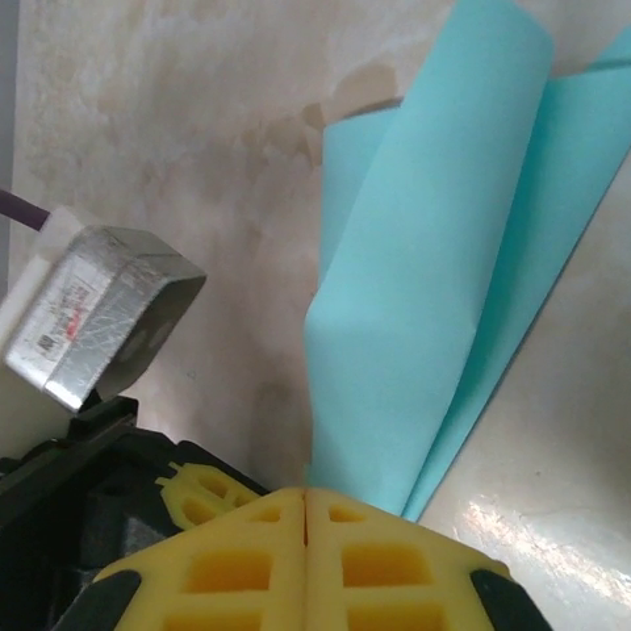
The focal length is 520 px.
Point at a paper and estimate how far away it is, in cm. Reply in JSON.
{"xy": [464, 191], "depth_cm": 10.8}
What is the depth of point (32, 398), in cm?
14.4
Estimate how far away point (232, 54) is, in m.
0.203
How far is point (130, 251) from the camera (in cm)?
12.3
